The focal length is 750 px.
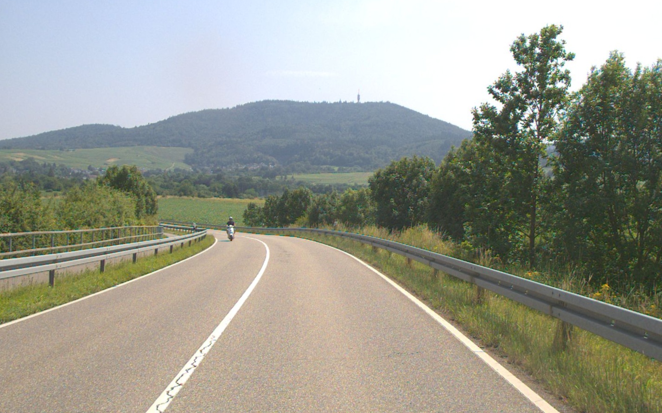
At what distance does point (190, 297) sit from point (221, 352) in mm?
6186

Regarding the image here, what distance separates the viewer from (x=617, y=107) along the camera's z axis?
18313mm

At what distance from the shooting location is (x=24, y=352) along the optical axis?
27.2 feet

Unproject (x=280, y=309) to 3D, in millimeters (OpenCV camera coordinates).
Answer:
(-825, 1604, 12141)

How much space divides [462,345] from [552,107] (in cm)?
1301

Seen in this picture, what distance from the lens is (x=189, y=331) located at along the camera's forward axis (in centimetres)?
981

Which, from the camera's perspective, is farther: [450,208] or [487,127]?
[450,208]

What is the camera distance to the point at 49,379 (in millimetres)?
6815

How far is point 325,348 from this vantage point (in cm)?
840

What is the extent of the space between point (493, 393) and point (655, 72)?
49.1 feet

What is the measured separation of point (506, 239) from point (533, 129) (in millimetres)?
3585

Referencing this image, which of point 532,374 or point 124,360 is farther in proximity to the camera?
point 124,360

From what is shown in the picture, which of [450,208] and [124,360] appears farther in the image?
[450,208]

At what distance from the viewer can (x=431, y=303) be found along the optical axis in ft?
41.3

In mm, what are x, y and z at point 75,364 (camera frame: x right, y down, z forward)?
(-2573, 1520, 7538)

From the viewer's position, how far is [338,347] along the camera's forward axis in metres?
8.55

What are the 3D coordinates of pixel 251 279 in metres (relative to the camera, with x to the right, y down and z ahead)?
(-1.93, 1.70, 18.16)

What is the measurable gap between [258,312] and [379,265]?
10899 mm

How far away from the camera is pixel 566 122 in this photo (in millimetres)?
18583

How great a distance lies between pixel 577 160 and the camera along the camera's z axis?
61.6 ft

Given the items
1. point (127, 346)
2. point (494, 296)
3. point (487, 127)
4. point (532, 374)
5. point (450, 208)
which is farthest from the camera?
point (450, 208)

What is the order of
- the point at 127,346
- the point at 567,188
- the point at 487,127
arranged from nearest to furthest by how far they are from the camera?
the point at 127,346 → the point at 567,188 → the point at 487,127

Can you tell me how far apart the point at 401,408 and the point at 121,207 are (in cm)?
3951
